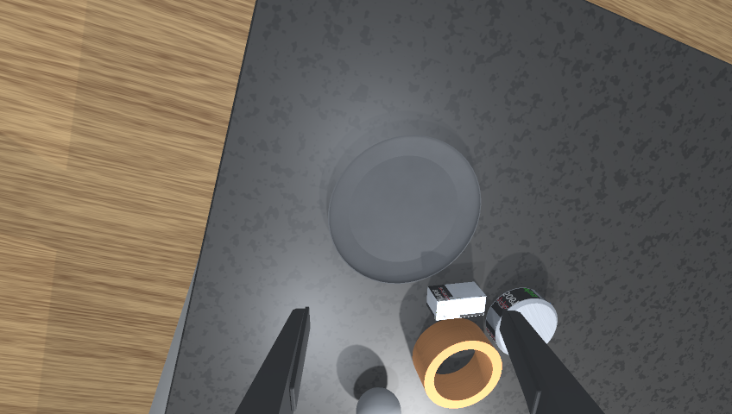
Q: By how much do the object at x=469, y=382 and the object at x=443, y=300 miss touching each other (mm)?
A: 24 mm
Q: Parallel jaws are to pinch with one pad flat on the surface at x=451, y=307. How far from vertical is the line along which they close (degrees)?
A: 0°
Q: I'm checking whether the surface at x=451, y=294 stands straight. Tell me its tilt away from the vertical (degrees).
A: 0°
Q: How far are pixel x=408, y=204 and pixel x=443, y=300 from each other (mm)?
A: 119 mm
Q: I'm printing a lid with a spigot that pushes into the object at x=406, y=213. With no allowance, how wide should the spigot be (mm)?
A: 173 mm
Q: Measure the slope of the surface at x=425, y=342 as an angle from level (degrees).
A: 90°
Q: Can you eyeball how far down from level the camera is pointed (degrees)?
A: 67°
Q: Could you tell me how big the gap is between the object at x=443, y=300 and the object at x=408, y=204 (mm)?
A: 19 mm
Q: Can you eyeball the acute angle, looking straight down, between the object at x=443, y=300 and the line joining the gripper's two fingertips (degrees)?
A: 0°
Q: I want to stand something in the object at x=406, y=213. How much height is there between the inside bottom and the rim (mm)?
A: 10 mm
